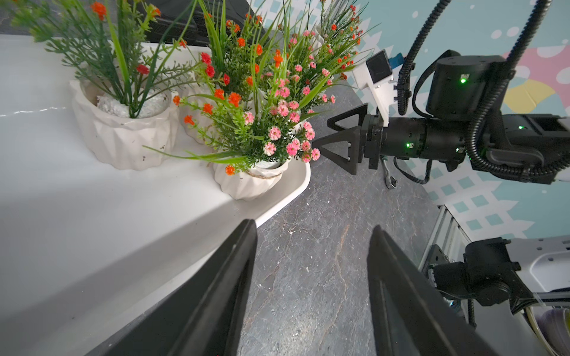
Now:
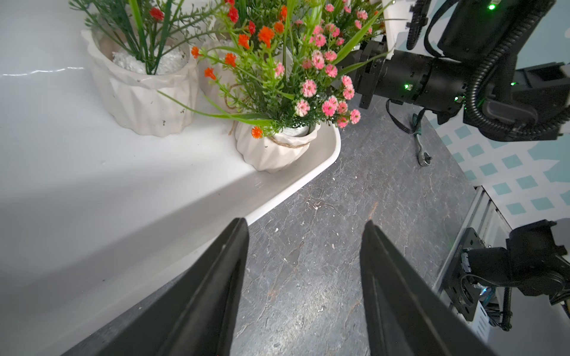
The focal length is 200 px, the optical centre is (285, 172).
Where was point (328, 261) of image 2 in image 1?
[302, 284]
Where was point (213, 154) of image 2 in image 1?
[191, 185]
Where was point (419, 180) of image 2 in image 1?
[388, 202]
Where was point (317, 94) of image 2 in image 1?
[283, 137]
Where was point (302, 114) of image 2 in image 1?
[269, 153]
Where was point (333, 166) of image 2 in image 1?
[306, 192]
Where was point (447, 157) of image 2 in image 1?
[412, 180]
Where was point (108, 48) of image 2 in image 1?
[93, 92]
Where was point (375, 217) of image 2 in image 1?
[347, 238]
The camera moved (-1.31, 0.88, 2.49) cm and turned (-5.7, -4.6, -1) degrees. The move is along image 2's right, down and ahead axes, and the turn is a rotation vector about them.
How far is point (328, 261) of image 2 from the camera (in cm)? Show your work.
Same point in image 1: (302, 284)
Lens distortion: small, but non-square pixels can throw off triangulation
Depth by eye ≈ 28.7 cm
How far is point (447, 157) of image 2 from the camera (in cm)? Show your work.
Same point in image 1: (412, 180)
Lens distortion: small
Without the rotation = (412, 180) rotated by (5.7, 4.6, 1) degrees = (436, 162)
Disparity in x = 436 - 447 = -11 px
Pixels from centre = 436 - 285 = 151 px
Depth = (focal length * move right - pixels from centre * move ahead) / disparity = (200 * (-1.31) - 151 * 2.49) / (-11) = (-262 - 375.99) / (-11) = -637.99 / (-11) = 58.0 cm
